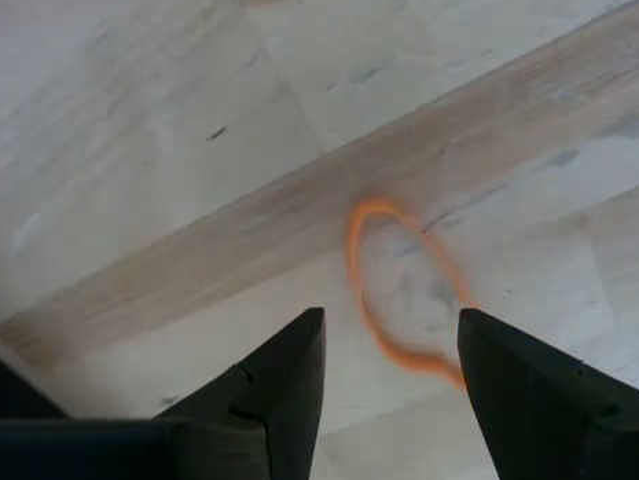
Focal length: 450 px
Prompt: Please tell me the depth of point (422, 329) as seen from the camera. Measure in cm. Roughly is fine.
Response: 14

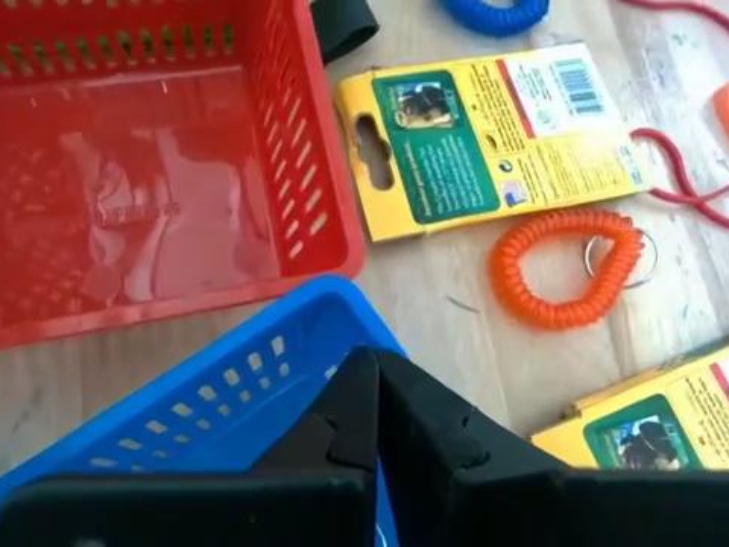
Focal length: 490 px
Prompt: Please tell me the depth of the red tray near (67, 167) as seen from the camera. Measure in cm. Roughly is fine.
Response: 17

